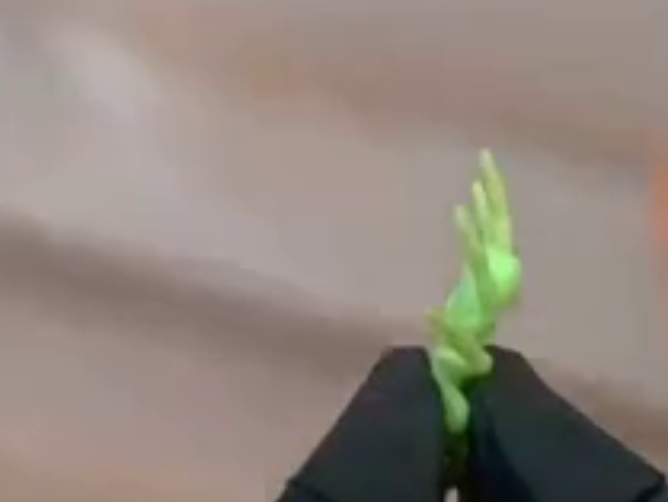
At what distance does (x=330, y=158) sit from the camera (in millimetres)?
172

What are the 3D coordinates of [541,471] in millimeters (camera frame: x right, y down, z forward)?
(15, 16, 77)

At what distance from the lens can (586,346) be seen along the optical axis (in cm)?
17.8

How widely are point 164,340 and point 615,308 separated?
8.1 cm

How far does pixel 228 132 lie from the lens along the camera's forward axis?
0.568 ft

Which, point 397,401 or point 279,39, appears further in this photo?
point 279,39

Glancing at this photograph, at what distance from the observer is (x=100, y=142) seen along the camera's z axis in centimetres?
17.8

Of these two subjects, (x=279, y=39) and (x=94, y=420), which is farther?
(x=94, y=420)

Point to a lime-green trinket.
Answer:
(481, 266)

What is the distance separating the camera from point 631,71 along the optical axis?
6.20 inches

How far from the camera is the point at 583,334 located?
0.18 m

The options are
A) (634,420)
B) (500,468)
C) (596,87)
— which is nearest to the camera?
(500,468)

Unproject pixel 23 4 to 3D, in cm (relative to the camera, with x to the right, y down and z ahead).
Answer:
(-5.1, -4.1, 17.0)

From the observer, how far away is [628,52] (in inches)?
6.16

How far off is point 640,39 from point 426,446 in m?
0.10

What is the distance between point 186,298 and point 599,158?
76 millimetres

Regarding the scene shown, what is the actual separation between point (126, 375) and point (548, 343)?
7.8 cm

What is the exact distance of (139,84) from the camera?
6.78 inches
